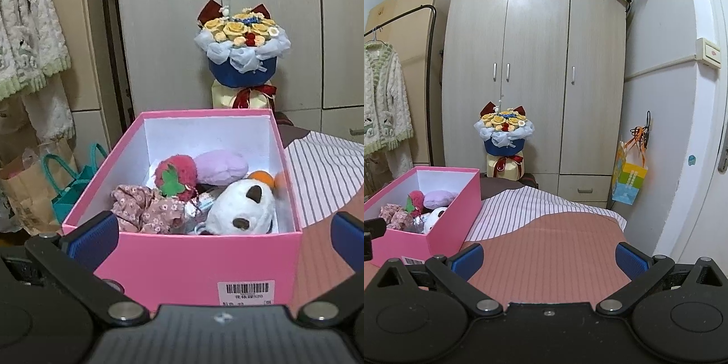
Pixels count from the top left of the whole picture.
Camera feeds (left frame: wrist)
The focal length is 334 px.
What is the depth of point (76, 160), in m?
1.41
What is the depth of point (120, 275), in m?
0.28
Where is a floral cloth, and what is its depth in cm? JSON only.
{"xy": [146, 209], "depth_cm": 36.1}
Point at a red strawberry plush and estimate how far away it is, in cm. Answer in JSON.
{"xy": [175, 174], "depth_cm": 39.0}
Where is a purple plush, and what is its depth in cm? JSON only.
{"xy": [220, 165], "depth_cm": 38.9}
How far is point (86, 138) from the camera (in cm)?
137.1
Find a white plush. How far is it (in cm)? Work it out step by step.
Location: (240, 209)
Endpoints: (211, 207), (275, 205)
Apparent span = sqrt((275 - 211)^2 + (207 - 205)^2) = 64 px
Physical span: about 7.5 cm
Depth = focal length * physical span / apparent span = 334 * 7.5 / 64 = 39.1 cm
